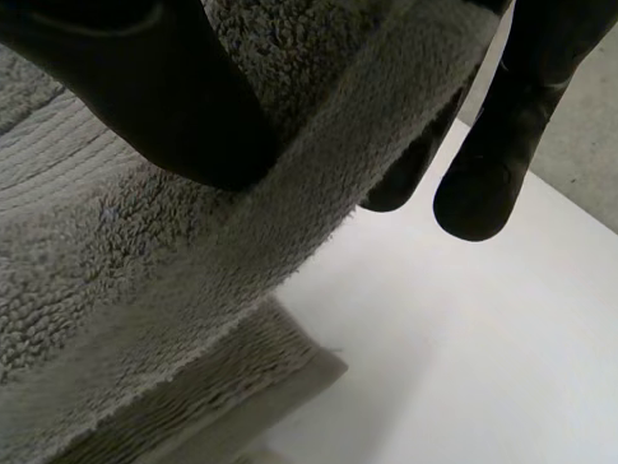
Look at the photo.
(1) Depth-wise, how much farther is point (589, 135) than point (413, 391)? Measure in inches. Leave out the unit.
Solution: 10.9
(2) Between point (570, 92) and point (473, 277), which is at greater depth?
Solution: point (570, 92)
(3) does point (505, 339) exceed 5.4 inches in distance from the camera
Solution: Yes
(4) How far off is point (472, 363) from whoever took this picture? Measure in inches. Leave out the unit.
Solution: 11.4
